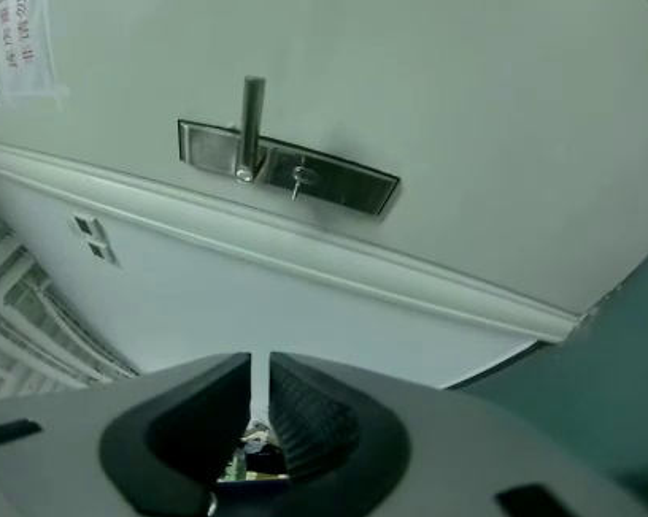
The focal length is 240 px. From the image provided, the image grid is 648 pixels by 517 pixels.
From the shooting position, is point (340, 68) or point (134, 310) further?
point (134, 310)

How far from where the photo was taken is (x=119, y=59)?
181 millimetres

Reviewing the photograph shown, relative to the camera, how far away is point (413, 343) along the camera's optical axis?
0.664 meters

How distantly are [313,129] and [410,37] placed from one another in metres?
0.153

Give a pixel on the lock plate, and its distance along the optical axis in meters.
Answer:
(289, 170), 0.311 meters

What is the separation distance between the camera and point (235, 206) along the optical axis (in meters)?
0.376

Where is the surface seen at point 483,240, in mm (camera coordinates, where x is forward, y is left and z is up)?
(396, -275, 26)

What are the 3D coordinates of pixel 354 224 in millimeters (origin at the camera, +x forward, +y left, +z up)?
(390, -50, 54)

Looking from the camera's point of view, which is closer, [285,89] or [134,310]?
[285,89]

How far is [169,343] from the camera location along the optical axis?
38.90 inches

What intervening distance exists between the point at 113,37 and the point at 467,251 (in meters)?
0.641

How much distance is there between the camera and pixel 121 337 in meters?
1.167

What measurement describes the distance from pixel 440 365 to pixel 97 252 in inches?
45.29

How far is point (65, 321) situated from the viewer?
3.444ft

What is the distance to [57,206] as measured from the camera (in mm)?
389

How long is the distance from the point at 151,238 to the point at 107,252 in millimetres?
233

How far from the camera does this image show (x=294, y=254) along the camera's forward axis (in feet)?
1.410

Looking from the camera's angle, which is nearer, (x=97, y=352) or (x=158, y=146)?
(x=158, y=146)
